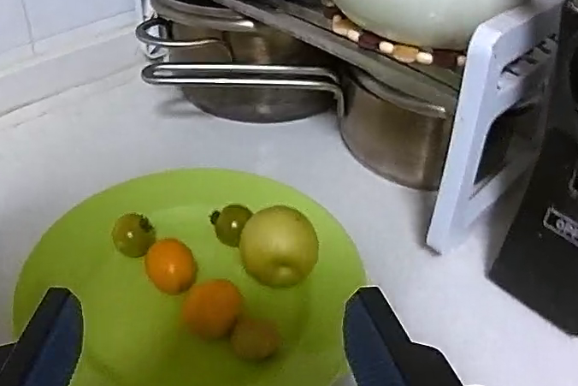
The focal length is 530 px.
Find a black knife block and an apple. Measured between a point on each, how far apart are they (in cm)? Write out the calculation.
Black knife block: at (569, 246), depth ≈ 26.0 cm
Apple: at (279, 243), depth ≈ 30.7 cm
Gap in the image plane ≈ 17.4 cm
Depth gap = 30.7 - 26.0 = 4.7 cm
Total distance = √(gap in the image plane² + depth gap²) = √(17.4² + 4.7²) = 18.0 cm
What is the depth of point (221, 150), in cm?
46.3
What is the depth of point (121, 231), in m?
0.349
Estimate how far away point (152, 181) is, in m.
0.400
